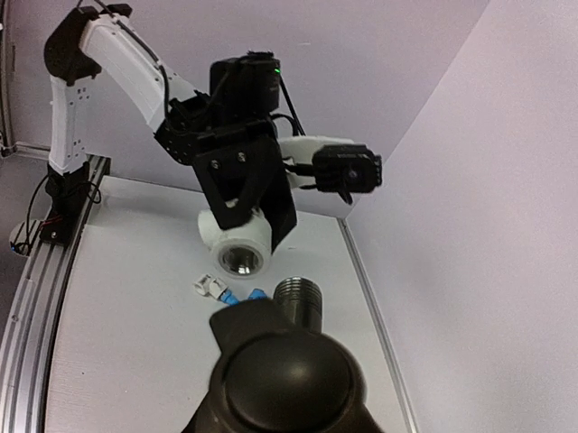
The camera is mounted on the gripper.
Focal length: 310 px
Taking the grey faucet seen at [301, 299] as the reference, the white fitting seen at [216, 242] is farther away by 71 millimeters.
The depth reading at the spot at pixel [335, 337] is 666 millimeters.
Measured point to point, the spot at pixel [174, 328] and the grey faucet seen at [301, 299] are 506 millimeters apart.
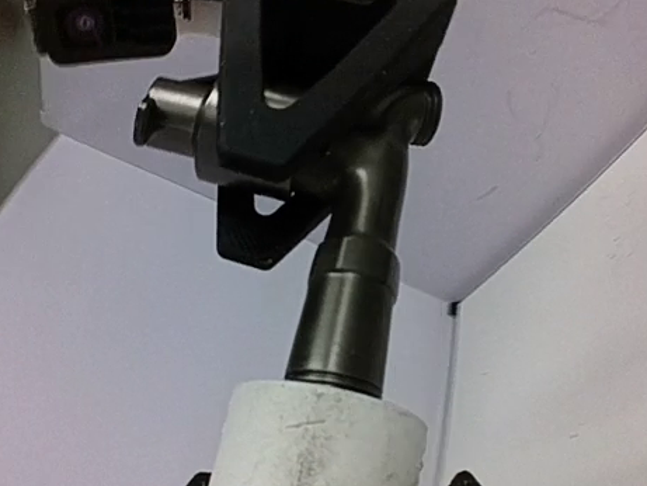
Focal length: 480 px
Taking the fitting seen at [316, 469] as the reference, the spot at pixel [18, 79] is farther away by 953 millimeters.
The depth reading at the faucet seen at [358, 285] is 88 millimeters.
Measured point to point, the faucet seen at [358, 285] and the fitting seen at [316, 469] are 34 millimeters apart.
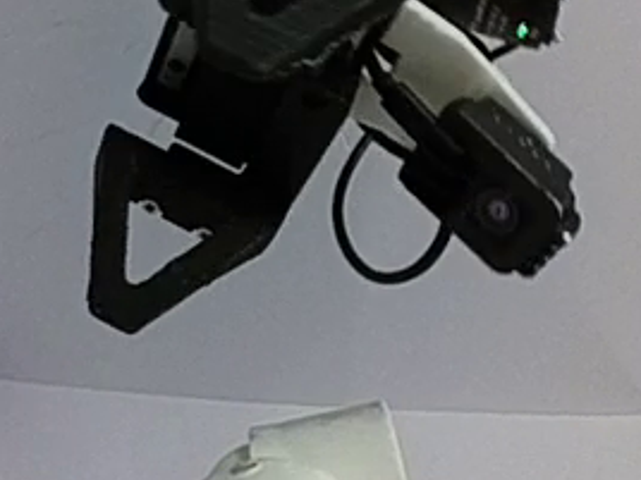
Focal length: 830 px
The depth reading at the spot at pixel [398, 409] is 1030 millimeters.
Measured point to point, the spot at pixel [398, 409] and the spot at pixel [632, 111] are 475 millimeters apart.
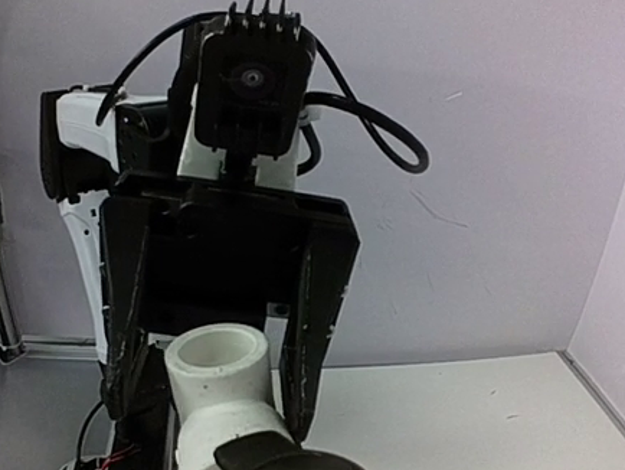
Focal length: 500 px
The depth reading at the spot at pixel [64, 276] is 708 millimeters.
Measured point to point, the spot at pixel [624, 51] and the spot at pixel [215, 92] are 812 millimeters apart.
